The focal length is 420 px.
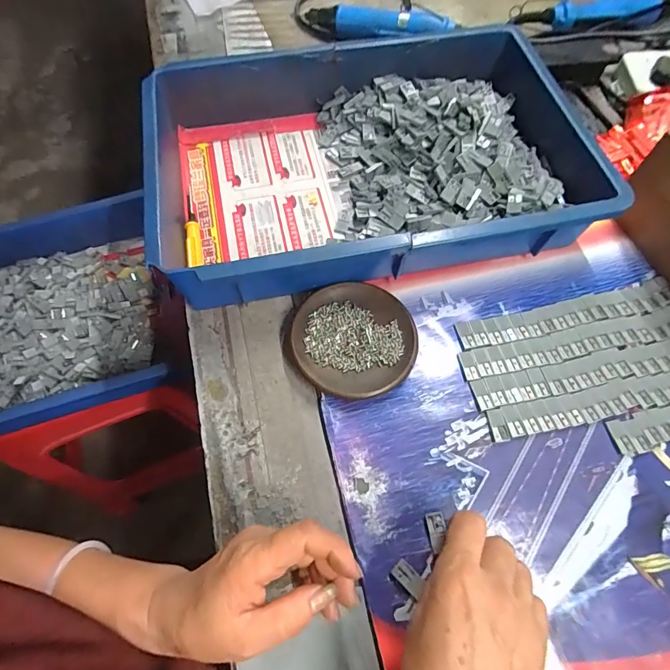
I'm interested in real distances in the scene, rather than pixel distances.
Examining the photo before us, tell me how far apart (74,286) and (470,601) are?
0.60 metres

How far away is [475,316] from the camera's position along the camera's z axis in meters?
0.41

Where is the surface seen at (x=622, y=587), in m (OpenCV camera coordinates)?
(0.213, 0.187, 0.311)

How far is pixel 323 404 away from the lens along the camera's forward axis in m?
0.36

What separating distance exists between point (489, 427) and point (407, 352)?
0.312 ft

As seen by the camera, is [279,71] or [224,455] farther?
[279,71]

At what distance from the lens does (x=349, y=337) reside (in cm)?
38.9

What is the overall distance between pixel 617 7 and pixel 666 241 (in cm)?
39.7

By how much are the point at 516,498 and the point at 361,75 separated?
0.48 m

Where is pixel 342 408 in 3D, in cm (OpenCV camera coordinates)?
(0.7, 6.5, 36.6)

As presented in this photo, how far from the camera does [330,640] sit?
0.29 m

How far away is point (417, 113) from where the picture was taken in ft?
1.54

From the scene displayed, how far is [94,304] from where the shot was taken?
57.3 cm

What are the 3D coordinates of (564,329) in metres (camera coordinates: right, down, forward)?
(0.220, -0.005, 0.402)

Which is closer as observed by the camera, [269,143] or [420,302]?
[420,302]

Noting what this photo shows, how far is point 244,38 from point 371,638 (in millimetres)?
743

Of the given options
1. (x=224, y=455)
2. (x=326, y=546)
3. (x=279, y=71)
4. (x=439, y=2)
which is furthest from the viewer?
(x=439, y=2)

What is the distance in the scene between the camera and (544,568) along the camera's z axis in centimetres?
31.5

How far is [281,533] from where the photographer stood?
0.26 meters

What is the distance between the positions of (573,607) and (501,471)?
10.2 cm

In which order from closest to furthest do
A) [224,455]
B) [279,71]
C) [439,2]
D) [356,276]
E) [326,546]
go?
1. [326,546]
2. [224,455]
3. [356,276]
4. [279,71]
5. [439,2]

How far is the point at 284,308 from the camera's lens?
41.0 cm

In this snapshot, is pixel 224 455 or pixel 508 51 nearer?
pixel 224 455
